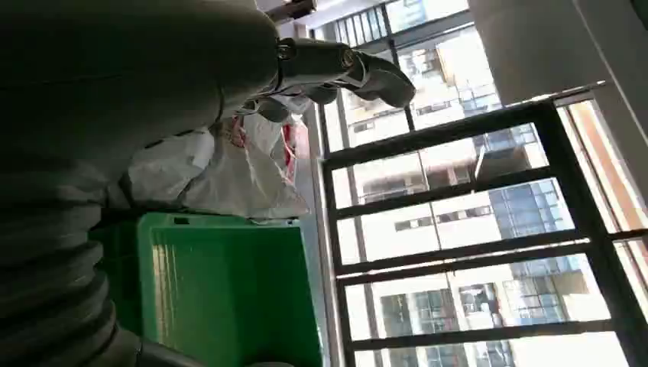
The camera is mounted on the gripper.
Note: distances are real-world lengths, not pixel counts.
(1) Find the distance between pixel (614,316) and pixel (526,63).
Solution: 222 cm.
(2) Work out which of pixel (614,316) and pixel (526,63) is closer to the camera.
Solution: Pixel (614,316).
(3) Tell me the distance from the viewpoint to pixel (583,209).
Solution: 281 cm.
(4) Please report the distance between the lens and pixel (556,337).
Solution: 265 cm.
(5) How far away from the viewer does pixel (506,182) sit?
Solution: 312 cm.
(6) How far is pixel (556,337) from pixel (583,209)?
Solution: 110 cm.
